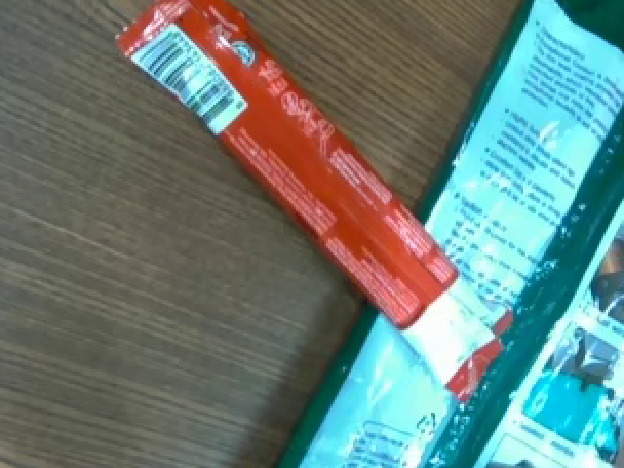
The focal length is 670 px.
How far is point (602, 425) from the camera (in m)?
0.247
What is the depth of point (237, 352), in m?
0.212
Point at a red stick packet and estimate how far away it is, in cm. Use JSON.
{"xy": [189, 40], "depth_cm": 19.3}
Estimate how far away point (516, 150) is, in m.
0.229
